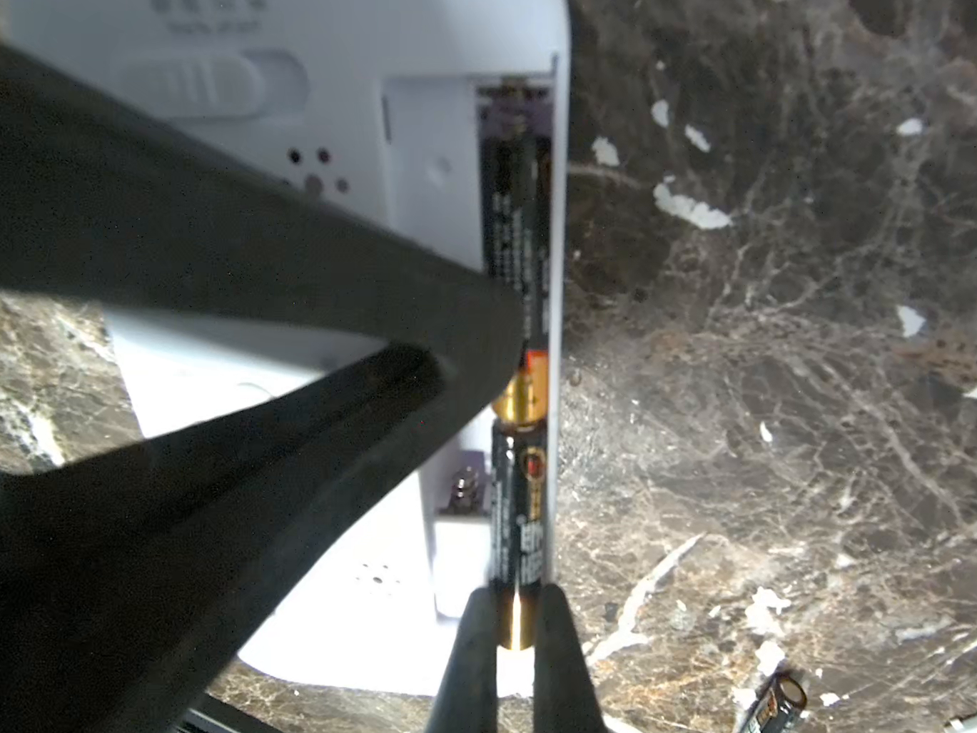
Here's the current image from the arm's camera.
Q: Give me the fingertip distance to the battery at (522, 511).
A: About 0.023 m
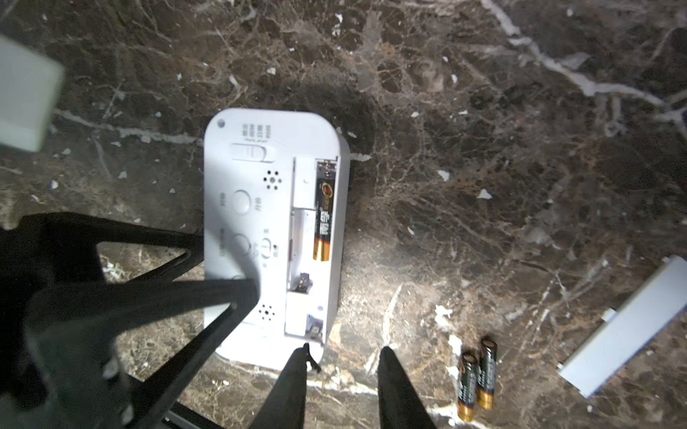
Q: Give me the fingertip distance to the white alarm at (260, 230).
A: About 0.073 m
